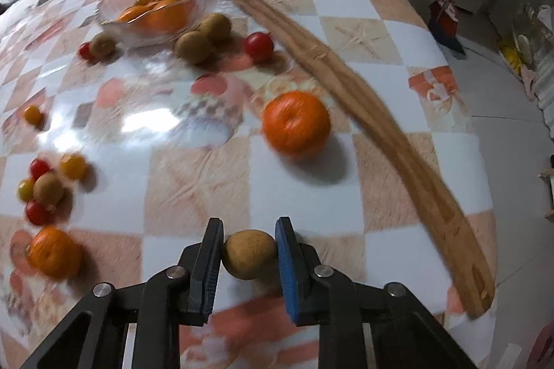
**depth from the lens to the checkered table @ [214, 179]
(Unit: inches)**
~5.8 inches

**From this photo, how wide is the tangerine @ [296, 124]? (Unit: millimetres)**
~38 millimetres

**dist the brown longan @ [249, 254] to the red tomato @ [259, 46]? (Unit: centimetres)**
~13.7 centimetres

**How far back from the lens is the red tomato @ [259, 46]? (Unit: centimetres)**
~16.1 centimetres

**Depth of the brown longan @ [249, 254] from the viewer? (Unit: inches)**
~4.0 inches

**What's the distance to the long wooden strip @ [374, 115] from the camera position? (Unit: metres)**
~0.141 metres

